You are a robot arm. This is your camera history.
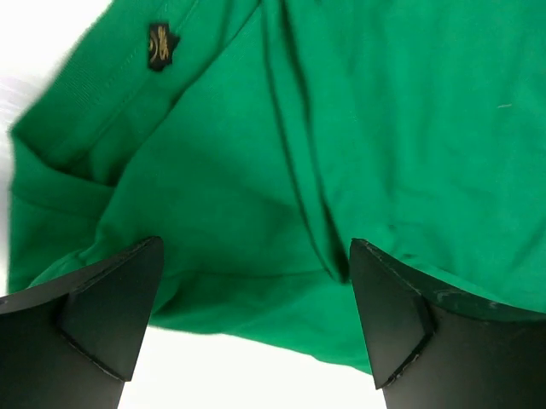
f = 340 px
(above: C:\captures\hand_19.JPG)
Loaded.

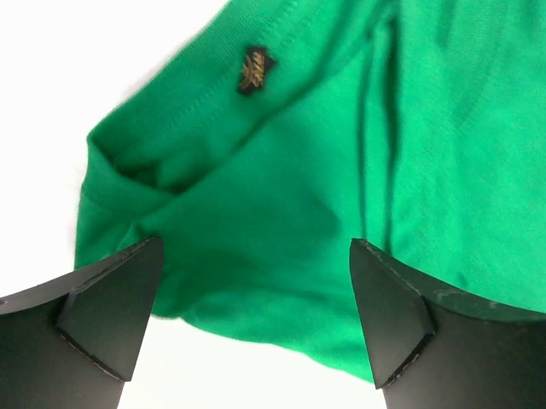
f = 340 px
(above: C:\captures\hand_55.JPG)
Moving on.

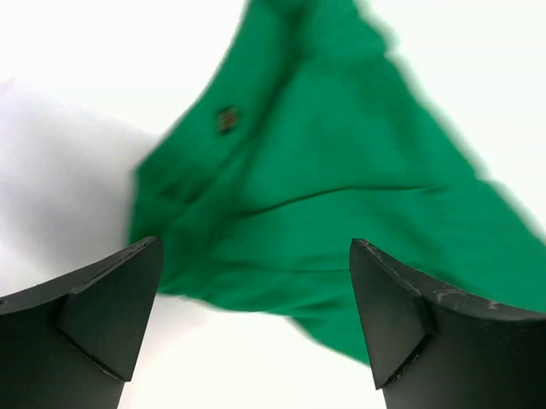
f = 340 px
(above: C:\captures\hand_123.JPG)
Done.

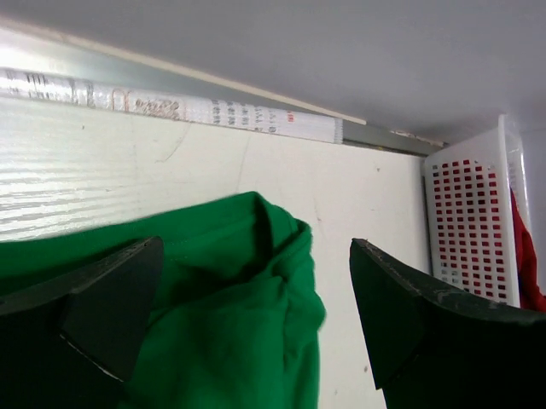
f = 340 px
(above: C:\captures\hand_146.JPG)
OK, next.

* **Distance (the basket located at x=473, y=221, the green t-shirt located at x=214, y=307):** 15.0 inches
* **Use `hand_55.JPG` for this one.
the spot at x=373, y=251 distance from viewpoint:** 4.8 inches
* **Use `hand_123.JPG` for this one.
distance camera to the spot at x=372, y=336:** 4.6 inches
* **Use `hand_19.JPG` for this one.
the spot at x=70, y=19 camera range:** 4.7 inches
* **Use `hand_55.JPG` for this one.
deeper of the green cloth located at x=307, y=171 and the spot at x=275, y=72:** the green cloth located at x=307, y=171
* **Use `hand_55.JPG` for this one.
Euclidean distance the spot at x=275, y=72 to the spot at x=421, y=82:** 2.4 inches
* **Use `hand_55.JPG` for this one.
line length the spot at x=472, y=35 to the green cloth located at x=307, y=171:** 3.3 inches
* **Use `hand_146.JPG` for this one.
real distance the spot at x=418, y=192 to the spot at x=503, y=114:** 5.1 inches
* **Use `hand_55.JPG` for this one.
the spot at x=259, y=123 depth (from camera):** 5.6 inches
